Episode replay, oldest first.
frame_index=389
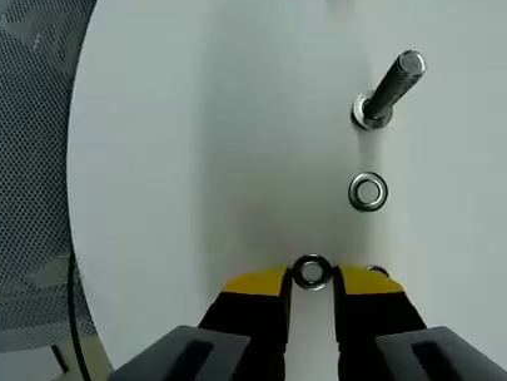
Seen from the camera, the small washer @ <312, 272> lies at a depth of 12.6 centimeters.
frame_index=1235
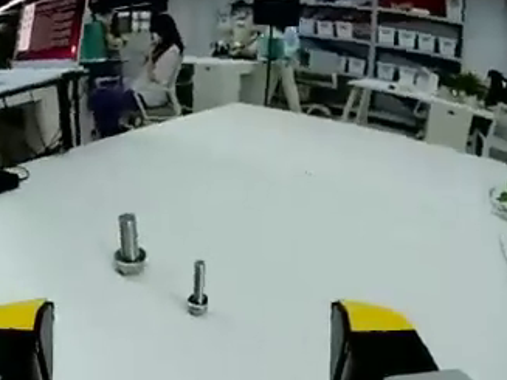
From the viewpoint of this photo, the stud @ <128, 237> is 32.1 centimeters away.
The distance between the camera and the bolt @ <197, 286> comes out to 29.0 centimeters.
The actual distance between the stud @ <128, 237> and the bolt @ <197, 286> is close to 9.4 centimeters.
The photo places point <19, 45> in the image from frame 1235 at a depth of 73.1 centimeters.
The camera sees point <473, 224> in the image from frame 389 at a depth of 10.6 centimeters.
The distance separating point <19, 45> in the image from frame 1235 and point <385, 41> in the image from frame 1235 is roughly 526.0 centimeters.
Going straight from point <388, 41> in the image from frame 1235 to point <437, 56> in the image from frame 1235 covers 88.6 centimeters.
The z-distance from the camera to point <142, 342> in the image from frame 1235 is 25.5 centimeters.
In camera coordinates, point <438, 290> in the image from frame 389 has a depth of 11.2 centimeters.
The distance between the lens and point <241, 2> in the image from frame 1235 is 499.8 centimeters.
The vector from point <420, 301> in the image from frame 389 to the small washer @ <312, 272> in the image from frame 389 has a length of 6.3 centimeters.
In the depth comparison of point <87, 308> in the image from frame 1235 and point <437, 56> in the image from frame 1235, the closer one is point <87, 308> in the image from frame 1235.
